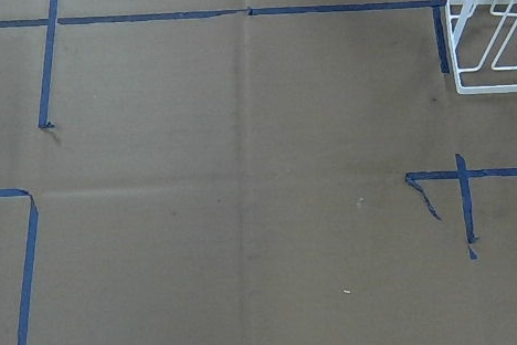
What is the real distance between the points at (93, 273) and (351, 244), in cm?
28.6
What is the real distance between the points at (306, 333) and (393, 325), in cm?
9.1
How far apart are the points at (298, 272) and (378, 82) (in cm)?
26.2
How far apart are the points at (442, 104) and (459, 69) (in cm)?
5.1
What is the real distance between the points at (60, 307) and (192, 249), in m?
0.16
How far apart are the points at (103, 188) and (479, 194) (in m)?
0.43
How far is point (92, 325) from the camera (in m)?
0.83
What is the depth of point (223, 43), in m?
0.96
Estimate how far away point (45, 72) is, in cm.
96.1
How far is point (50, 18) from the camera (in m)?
0.99
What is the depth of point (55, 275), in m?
0.85
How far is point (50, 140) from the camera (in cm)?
92.2
